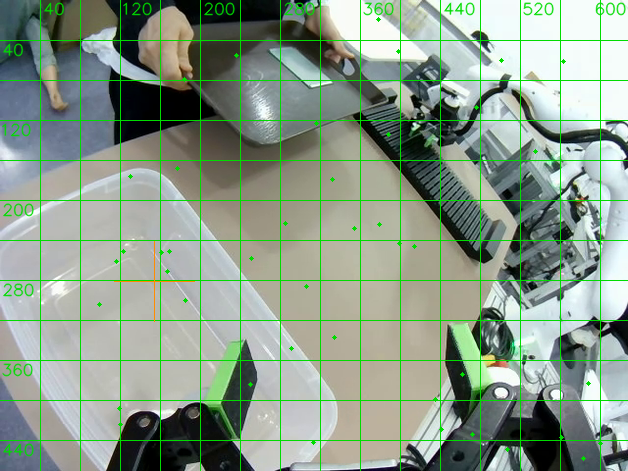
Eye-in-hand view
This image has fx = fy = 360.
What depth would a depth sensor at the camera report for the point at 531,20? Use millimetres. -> 2676
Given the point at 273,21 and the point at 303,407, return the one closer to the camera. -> point at 303,407
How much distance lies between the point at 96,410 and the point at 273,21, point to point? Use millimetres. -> 709
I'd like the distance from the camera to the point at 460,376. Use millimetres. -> 107
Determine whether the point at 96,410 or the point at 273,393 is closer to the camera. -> point at 96,410
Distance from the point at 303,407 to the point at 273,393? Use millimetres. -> 51
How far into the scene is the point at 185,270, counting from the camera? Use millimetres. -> 386
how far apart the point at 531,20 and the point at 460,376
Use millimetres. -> 4107
